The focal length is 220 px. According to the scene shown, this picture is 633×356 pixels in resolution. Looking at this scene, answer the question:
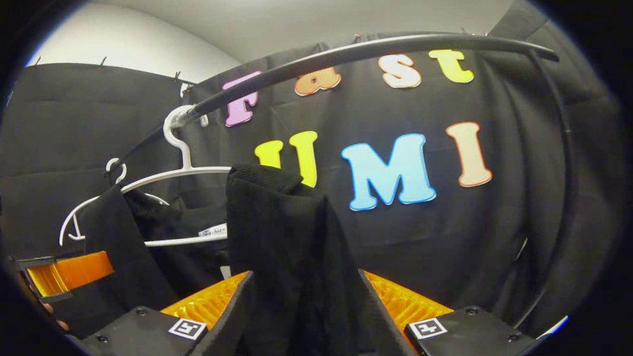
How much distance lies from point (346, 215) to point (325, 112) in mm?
502

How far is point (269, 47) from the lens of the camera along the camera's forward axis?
83.26 inches

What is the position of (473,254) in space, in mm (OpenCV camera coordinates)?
(687, 364, 669)

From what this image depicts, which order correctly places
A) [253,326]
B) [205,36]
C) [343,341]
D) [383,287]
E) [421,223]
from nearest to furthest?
1. [383,287]
2. [253,326]
3. [343,341]
4. [421,223]
5. [205,36]

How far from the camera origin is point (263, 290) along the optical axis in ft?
0.724

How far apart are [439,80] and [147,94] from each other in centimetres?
171.3

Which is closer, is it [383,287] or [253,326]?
[383,287]

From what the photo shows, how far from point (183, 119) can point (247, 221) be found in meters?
0.167

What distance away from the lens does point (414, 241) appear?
0.745 meters

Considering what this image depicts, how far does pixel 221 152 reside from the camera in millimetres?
998

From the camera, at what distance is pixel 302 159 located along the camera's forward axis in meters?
0.883

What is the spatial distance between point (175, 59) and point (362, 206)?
2.655 metres

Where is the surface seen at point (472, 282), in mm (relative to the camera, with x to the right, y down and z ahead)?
(740, 543, 665)

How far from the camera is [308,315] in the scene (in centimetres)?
24.7

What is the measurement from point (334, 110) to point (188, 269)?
2.747 ft

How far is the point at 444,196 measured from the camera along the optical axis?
2.350 feet

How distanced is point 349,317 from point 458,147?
787 mm

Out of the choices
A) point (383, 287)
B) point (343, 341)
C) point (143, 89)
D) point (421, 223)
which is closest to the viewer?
point (383, 287)

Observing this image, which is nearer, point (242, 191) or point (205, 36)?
point (242, 191)

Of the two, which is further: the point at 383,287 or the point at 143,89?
the point at 143,89

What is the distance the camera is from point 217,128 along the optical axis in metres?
1.039

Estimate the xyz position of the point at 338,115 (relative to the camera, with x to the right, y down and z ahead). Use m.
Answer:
(0.096, -0.303, 0.862)

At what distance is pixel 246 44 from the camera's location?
6.716ft
